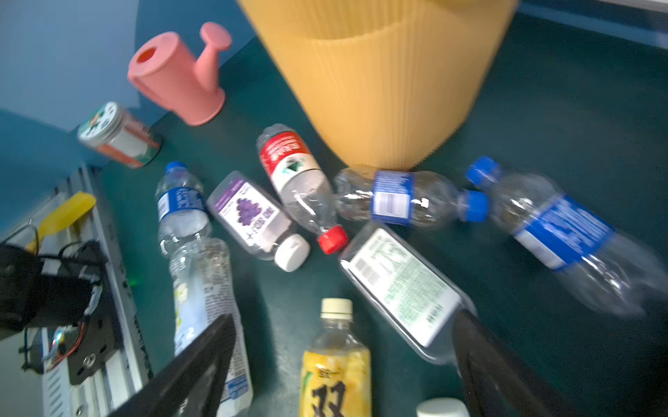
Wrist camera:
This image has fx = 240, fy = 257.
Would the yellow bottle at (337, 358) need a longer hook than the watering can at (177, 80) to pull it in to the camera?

no

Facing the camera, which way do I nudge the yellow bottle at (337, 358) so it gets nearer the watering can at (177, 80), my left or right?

right

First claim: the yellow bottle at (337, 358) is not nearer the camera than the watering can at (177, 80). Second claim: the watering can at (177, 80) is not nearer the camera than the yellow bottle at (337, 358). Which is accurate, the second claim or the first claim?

the second claim

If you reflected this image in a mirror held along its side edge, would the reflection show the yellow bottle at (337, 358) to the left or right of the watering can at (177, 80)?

left

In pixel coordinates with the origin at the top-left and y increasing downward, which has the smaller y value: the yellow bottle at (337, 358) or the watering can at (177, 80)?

the watering can

